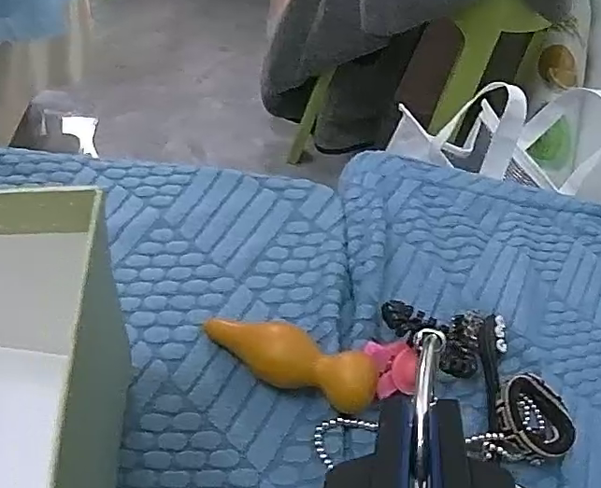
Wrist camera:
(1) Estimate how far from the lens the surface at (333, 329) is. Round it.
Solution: Roughly 27 centimeters.
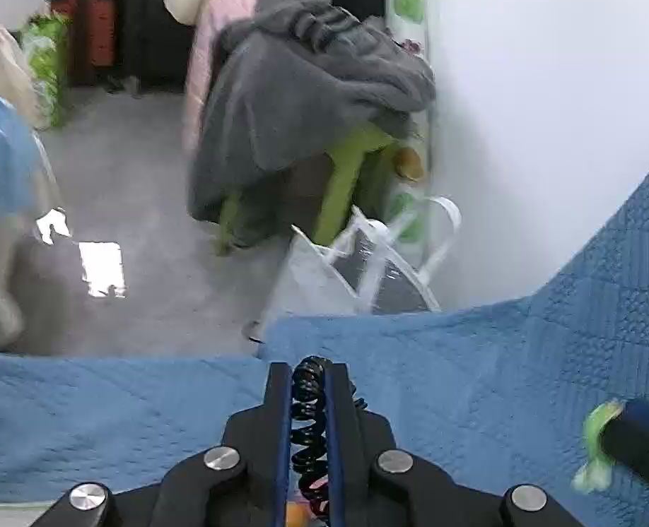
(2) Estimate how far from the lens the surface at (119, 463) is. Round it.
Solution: Roughly 27 centimeters.
